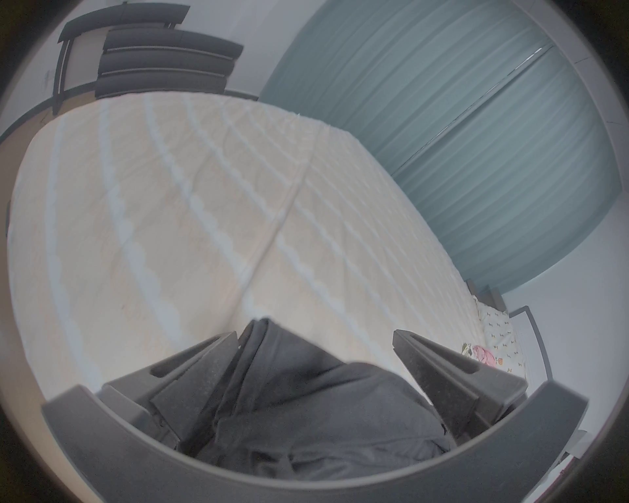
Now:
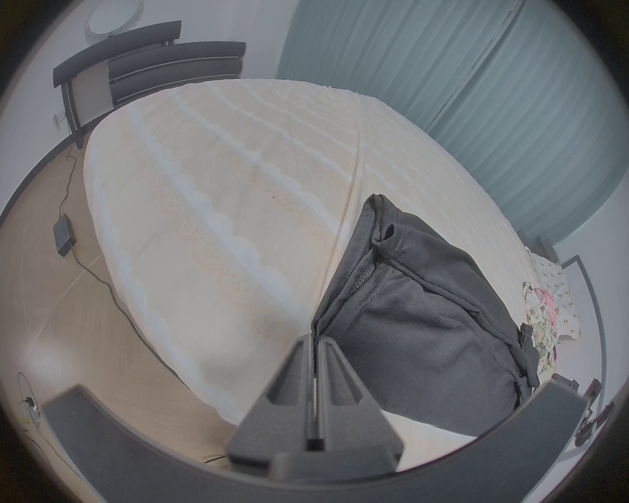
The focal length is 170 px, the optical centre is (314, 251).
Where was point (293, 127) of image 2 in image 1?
[207, 173]
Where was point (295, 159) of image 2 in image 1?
[177, 234]
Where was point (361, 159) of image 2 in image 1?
[278, 227]
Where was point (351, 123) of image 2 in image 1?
[297, 166]
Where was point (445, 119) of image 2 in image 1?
[414, 166]
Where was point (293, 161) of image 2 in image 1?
[172, 239]
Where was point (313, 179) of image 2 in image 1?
[186, 270]
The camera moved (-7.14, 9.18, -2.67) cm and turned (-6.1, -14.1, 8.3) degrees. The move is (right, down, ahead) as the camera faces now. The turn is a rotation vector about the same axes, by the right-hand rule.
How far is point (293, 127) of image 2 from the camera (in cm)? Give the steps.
Match in image 1: (207, 173)
Lens distortion: too large to triangulate
Estimated depth ≈ 23.1 cm
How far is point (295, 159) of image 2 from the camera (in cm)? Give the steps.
Match in image 1: (177, 234)
Lens distortion: too large to triangulate
Estimated depth ≈ 18.3 cm
